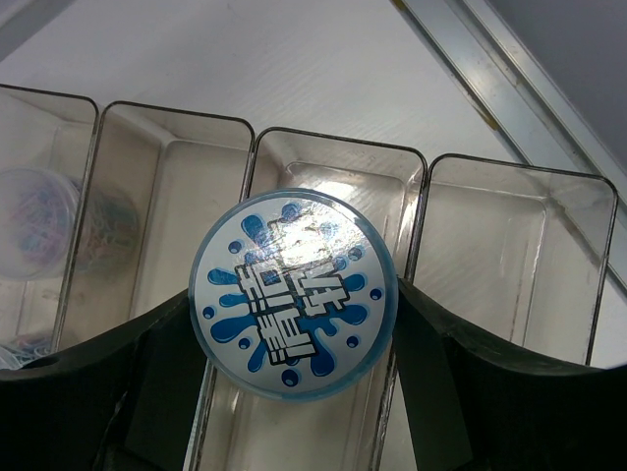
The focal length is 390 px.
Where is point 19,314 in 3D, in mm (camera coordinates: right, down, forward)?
(-195, 52, 256)

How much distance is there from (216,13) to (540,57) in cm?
20.5

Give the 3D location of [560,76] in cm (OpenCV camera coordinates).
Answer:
(14.7, -9.5, 22.8)

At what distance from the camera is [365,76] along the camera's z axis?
0.781ft

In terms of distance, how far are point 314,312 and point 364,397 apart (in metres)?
0.14

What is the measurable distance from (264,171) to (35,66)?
0.19m

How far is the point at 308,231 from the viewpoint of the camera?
11.0 centimetres

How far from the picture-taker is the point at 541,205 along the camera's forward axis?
0.22 m

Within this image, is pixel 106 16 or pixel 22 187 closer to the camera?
pixel 22 187

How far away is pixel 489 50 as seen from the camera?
0.778 feet

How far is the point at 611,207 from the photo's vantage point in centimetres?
16.8

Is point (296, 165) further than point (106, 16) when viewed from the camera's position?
No

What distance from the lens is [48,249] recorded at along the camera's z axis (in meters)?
0.20

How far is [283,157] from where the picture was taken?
0.23 metres

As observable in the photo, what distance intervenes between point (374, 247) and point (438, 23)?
0.20 meters

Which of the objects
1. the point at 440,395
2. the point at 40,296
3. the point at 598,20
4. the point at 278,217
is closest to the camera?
the point at 440,395

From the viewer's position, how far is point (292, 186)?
23.7 cm

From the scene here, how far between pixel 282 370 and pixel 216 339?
20 millimetres

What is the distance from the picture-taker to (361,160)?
0.696ft

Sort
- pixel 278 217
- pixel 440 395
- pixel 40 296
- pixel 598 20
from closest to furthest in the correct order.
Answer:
pixel 440 395 < pixel 278 217 < pixel 598 20 < pixel 40 296

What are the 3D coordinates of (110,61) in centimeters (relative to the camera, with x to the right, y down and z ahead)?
(-13.6, -11.7, 25.9)

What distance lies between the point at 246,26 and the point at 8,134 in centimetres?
17.9

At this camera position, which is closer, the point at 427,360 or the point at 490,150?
the point at 427,360
